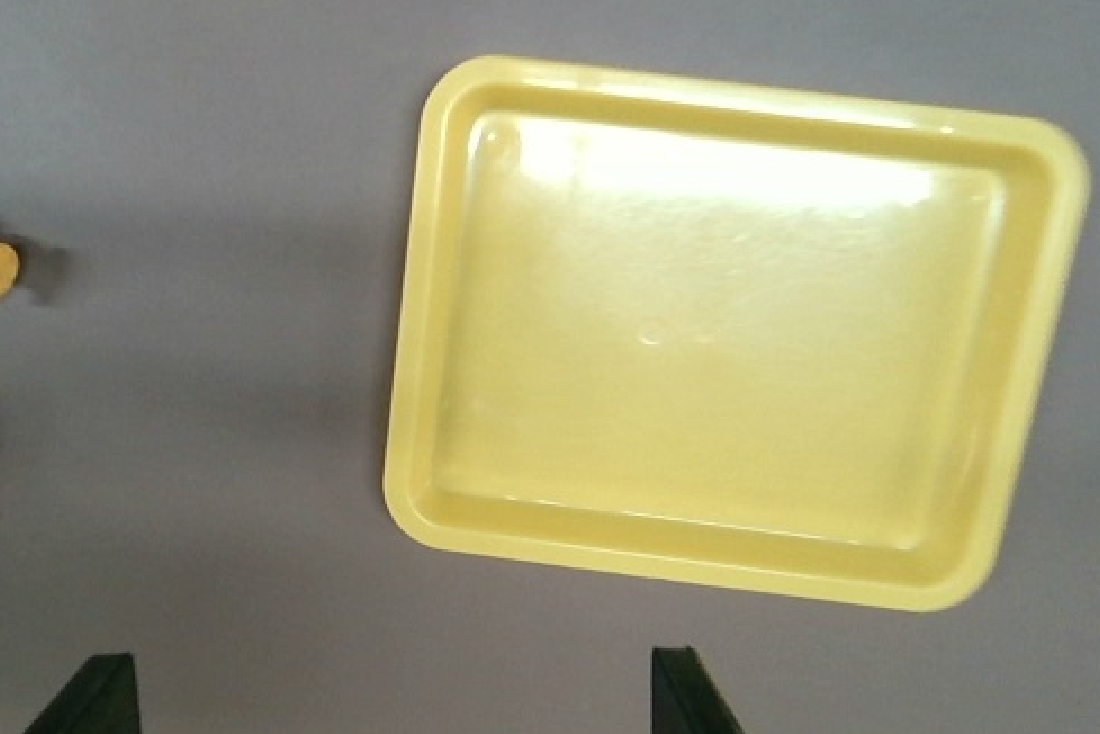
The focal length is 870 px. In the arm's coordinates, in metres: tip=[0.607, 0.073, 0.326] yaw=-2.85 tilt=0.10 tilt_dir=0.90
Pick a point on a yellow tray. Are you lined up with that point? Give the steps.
Yellow tray: at (734, 327)
Where the gripper would land: (476, 353)
Offset right in the image ≈ 0.141 m
Offset up in the image ≈ 0.015 m
Image right, in the arm's axes = (cos(yaw), sin(yaw)) = (cos(-2.85), sin(-2.85)) = (-0.958, -0.287)
Image up, in the arm's axes = (-sin(yaw), cos(yaw)) = (0.287, -0.958)
Move = offset right * image right + offset up * image up = 0.141 * (-0.958, -0.287) + 0.015 * (0.287, -0.958) = (-0.131, -0.055) m
New position = tip + move = (0.607, 0.073) + (-0.131, -0.055) = (0.476, 0.018) m
Length of the move = sqrt((-0.131)^2 + (-0.055)^2) = 0.142 m
Lined up (within 0.02 m)? 0.142 >= 0.02, so no
